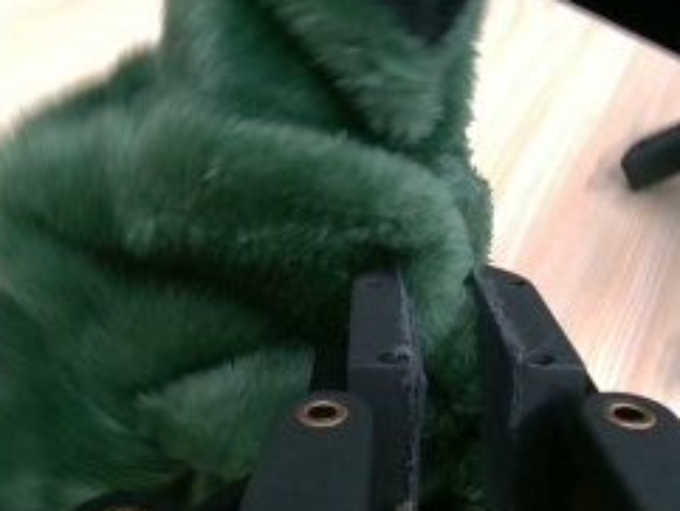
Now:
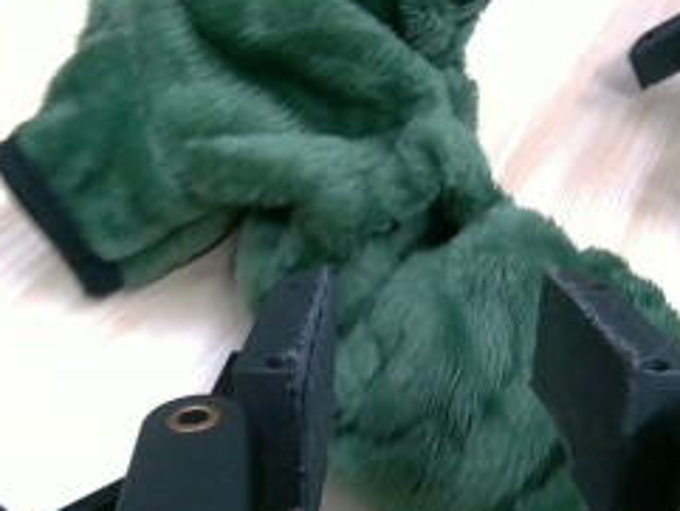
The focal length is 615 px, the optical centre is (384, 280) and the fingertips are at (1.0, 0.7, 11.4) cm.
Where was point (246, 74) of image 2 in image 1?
[165, 281]
